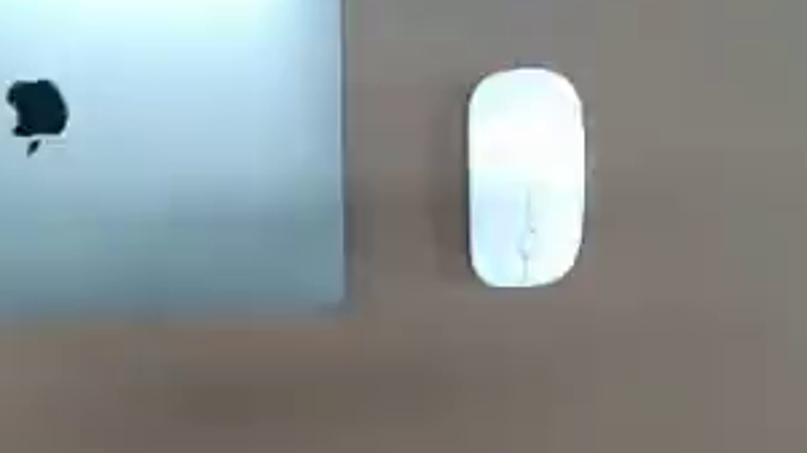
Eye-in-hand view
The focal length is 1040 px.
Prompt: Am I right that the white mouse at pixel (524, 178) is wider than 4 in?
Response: Nope

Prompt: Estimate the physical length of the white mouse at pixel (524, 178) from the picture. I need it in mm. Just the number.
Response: 112

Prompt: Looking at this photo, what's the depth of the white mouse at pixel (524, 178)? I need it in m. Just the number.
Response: 0.526

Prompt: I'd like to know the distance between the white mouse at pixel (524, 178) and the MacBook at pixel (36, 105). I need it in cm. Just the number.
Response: 24.9

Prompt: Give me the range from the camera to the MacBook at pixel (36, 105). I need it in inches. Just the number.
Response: 20.5

